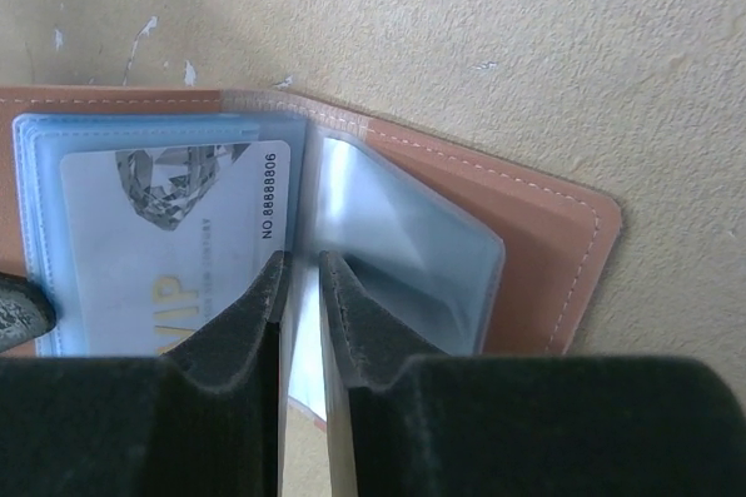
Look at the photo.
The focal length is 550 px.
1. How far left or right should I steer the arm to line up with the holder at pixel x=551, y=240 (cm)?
5 cm right
